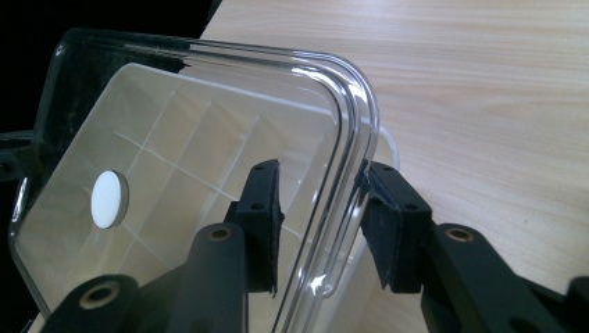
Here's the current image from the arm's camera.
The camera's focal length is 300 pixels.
**Question:** Pixel (550,193) and pixel (191,125): which is further from the camera?
**Answer:** Pixel (191,125).

**Question:** Is pixel (242,160) less than 4 inches away from where the picture was taken? Answer yes or no.
**Answer:** No.

**Question:** What depth would a depth sensor at the camera report for pixel (466,17), in inches?
**Answer:** Approximately 9.0 inches.

**Question:** Give the depth of pixel (117,128) relative to the camera. Answer in inches.
**Answer:** Approximately 11.6 inches.

**Question:** So how far away from us is pixel (377,47) in this picture, in inches?
**Answer:** Approximately 10.1 inches.

**Question:** Give me the direct distance from pixel (466,17) to pixel (117,128). Answer in inches.
**Answer:** Approximately 12.7 inches.

